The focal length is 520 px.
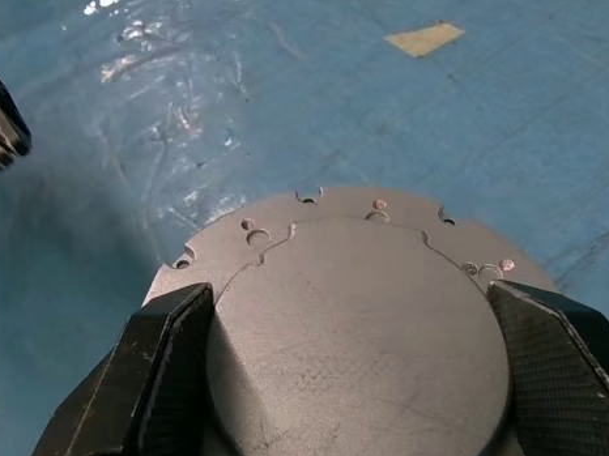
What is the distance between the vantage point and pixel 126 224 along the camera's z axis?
0.222m

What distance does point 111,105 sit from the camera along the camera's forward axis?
0.289 m

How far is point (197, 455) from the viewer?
82mm

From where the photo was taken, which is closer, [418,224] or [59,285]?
[418,224]

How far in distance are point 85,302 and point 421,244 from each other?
0.490ft

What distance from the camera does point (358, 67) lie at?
23.6cm

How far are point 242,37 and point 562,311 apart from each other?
0.818ft

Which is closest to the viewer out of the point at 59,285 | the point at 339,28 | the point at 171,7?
the point at 59,285

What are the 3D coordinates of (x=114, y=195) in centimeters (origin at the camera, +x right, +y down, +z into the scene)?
(-8.8, -1.5, 23.8)

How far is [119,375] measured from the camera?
68mm

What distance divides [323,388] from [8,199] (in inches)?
9.67

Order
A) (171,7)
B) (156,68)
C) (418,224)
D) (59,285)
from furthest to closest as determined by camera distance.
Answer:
(171,7), (156,68), (59,285), (418,224)

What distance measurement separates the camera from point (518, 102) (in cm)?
19.2

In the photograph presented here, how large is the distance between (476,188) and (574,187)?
0.096 ft

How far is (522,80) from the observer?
19.8 cm

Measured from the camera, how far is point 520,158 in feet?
0.578

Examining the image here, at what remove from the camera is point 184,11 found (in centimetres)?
33.2

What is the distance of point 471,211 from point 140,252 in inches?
5.03

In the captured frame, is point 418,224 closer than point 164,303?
No

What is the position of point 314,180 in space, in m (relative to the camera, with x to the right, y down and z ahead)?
(0.004, -0.018, 0.201)

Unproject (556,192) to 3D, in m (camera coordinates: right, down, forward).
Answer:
(0.079, -0.011, 0.164)

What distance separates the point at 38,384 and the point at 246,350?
133 mm

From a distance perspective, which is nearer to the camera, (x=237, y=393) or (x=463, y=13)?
(x=237, y=393)
